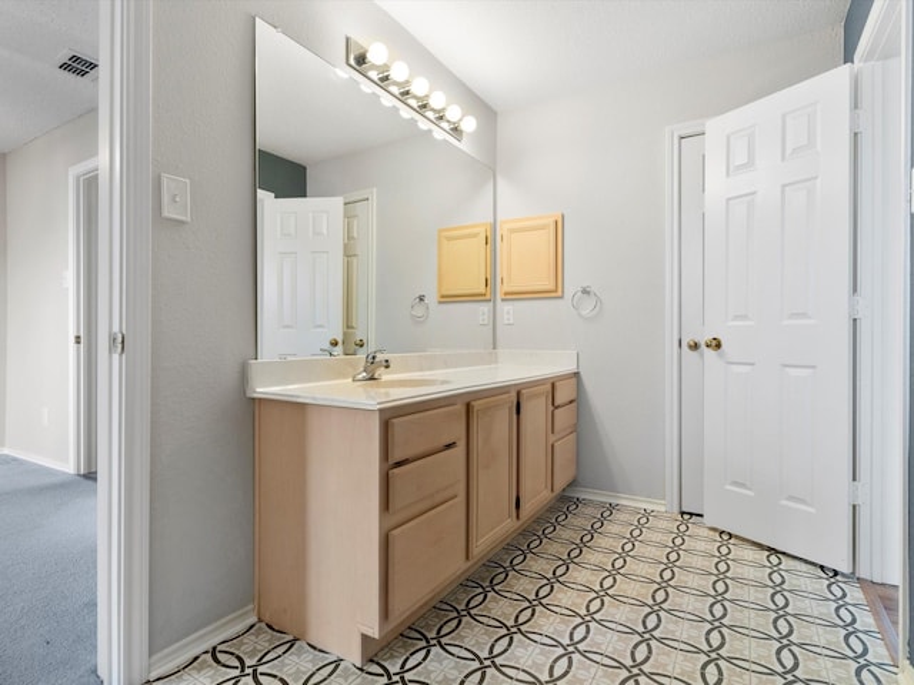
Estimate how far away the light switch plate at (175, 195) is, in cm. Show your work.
Endpoints: (175, 176), (175, 221)
True size ≈ 12.4 cm
Size in the image = 221 − 176 = 45 px
Focal length ≈ 510 px
Depth = focal length × true size ÷ size in the image = 510 × 12.4 ÷ 45 = 140.5 cm
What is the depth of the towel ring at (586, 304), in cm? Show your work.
Endpoints: (586, 285), (586, 318)
True size ≈ 18.5 cm
Size in the image = 318 − 285 = 33 px
Depth = focal length × true size ÷ size in the image = 510 × 18.5 ÷ 33 = 285.9 cm
